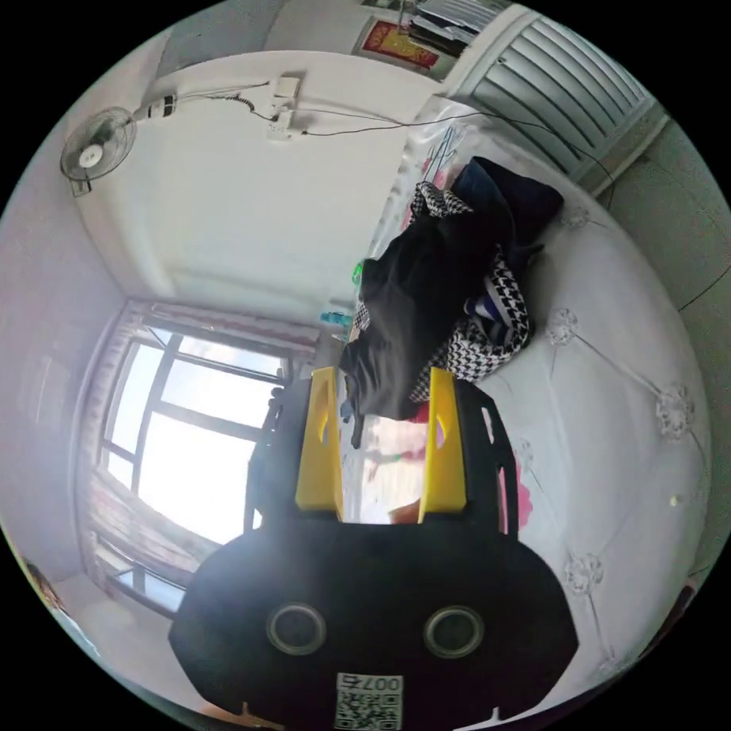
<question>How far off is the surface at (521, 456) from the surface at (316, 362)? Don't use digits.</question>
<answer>One hundred sixty-eight centimetres.</answer>
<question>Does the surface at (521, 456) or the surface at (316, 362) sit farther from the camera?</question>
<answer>The surface at (316, 362).</answer>
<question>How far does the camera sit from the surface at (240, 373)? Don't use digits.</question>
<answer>One hundred ninety centimetres.</answer>
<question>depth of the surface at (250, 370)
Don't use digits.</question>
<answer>One hundred ninety-two centimetres.</answer>
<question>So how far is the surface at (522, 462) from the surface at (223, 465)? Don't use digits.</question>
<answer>Two hundred fifteen centimetres.</answer>
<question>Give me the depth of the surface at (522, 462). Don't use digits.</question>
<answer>Nineteen centimetres.</answer>
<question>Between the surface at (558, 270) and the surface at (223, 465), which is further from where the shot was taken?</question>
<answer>The surface at (223, 465).</answer>
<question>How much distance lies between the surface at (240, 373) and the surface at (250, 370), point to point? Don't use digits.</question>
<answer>Ten centimetres.</answer>
